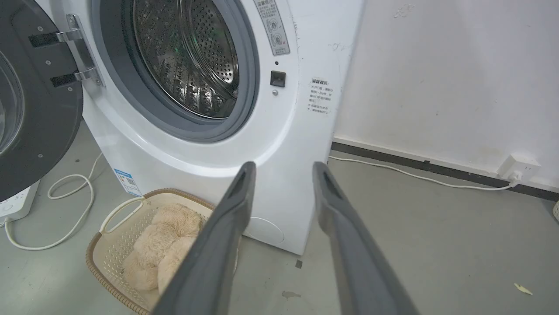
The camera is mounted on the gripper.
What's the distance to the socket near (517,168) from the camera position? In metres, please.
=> 0.726
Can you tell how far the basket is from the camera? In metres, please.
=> 0.467
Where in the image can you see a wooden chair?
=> No wooden chair in view.
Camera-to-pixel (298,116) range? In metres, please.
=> 0.321
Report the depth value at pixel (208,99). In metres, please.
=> 0.509
